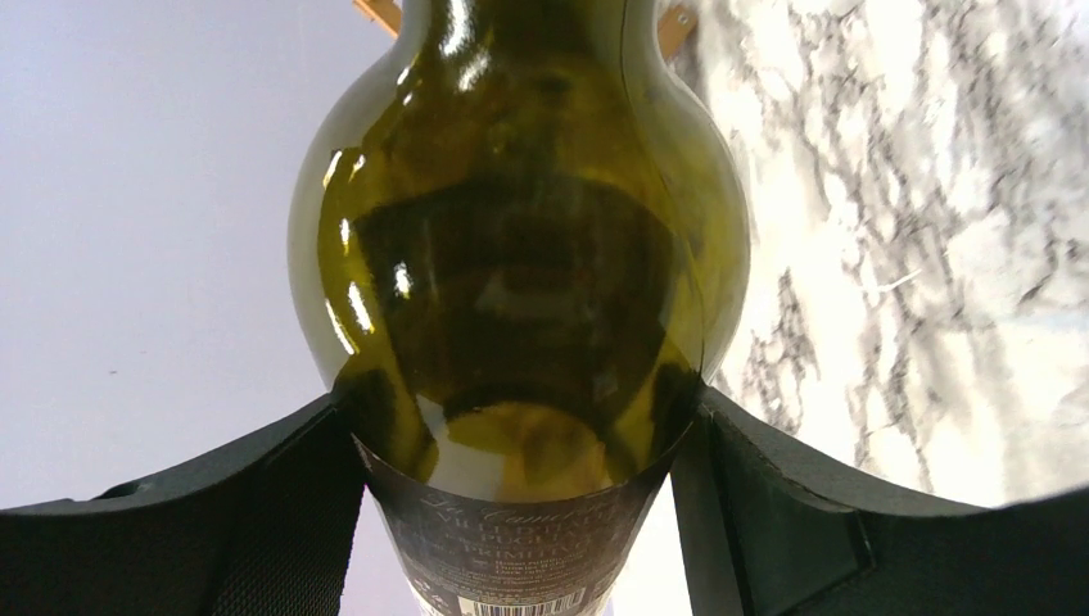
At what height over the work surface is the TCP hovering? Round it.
around 21 centimetres
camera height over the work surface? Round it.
around 25 centimetres
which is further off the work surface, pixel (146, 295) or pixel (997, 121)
pixel (146, 295)
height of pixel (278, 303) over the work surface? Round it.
around 34 centimetres
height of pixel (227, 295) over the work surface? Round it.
around 39 centimetres
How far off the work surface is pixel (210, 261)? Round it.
around 40 centimetres
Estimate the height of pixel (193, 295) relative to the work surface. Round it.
around 42 centimetres
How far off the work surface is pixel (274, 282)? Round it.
around 34 centimetres
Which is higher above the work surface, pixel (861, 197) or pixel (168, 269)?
pixel (168, 269)
